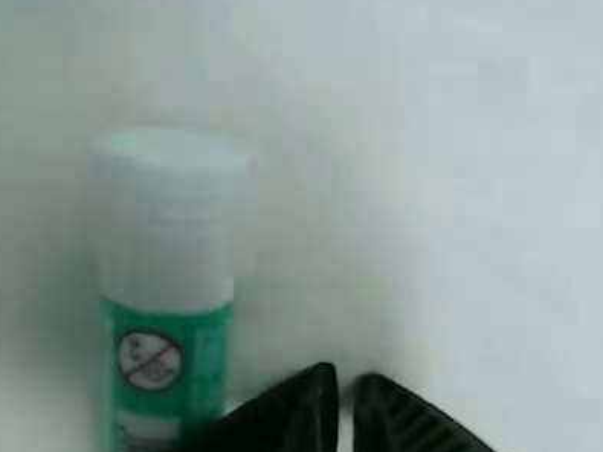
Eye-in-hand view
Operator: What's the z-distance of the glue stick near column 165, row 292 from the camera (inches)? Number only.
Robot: 4.3
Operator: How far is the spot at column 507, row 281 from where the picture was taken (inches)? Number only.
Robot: 5.1
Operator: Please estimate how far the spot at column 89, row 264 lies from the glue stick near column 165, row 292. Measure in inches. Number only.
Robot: 1.0
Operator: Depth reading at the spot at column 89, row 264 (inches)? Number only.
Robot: 5.0
